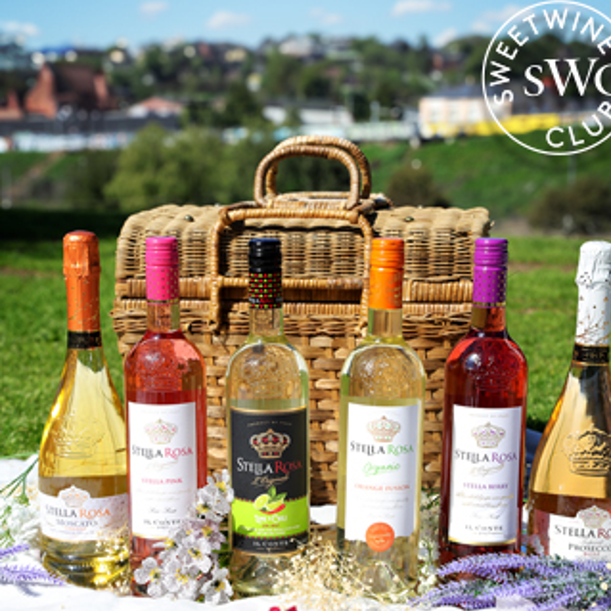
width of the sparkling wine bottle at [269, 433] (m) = 0.066
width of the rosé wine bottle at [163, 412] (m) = 0.066
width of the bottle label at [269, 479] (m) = 0.064
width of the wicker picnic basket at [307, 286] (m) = 0.373
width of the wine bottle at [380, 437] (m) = 0.068
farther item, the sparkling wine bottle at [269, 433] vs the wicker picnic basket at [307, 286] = wicker picnic basket
